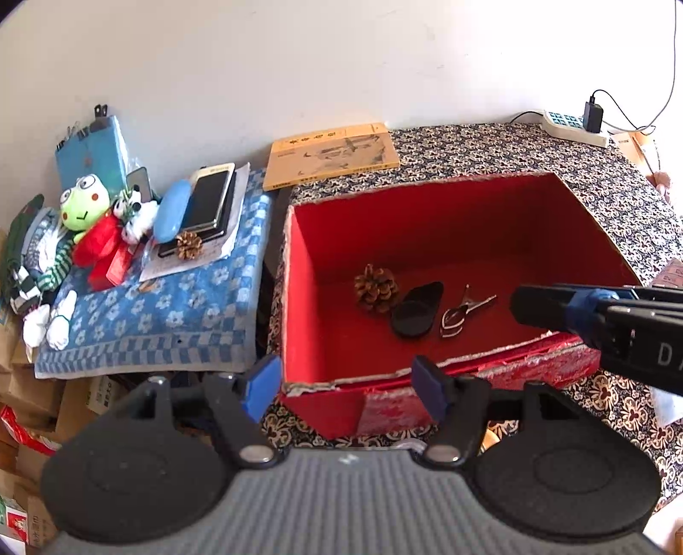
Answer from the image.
Query: How far does pixel (178, 80) lie from the point of view of this shot? Report lengths in centimetres. Just the number.
Result: 51.0
Query: Estimate depth: pixel (397, 436). Report lengths in centimetres. Just the number.
Result: 26.2
Query: What's the straight distance from pixel (192, 121) over to pixel (299, 158)? Report lengths in centimetres. Just the number.
Result: 27.3
